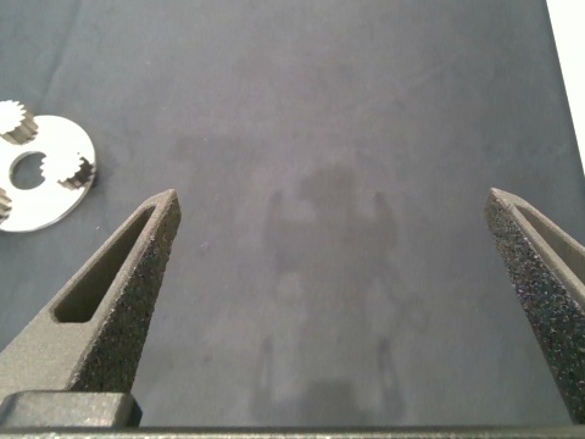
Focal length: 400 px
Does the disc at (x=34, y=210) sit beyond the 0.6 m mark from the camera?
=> No
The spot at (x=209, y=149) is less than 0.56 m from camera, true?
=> Yes
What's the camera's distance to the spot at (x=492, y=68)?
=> The spot at (x=492, y=68) has a depth from the camera of 0.468 m.
